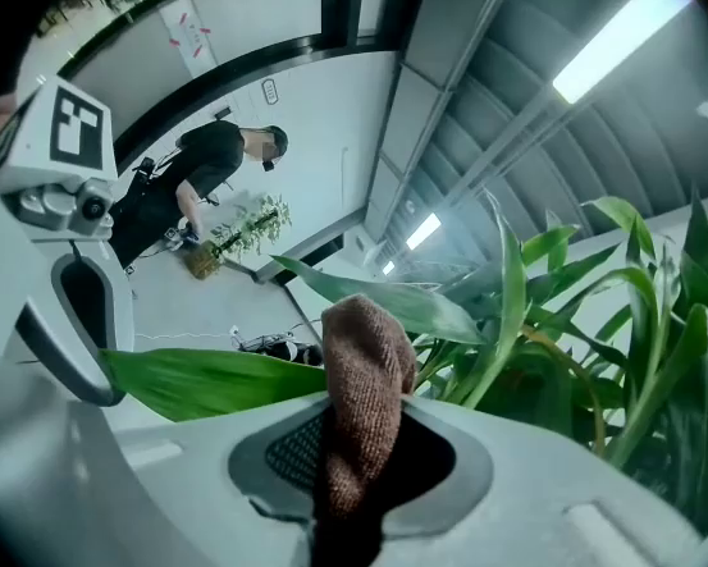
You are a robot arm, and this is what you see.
Check which of the rust-brown knitted cloth @ x=365, y=376 and the point at x=419, y=146 is farther from the camera.
=> the point at x=419, y=146
Compare the point at x=452, y=291 with the point at x=378, y=325: which one is closer to the camera?
=> the point at x=378, y=325
Determine the distance from the point at x=282, y=123 to the rust-brown knitted cloth @ x=365, y=376. (Unit: metres) No need to be exact.
=> 2.4 m
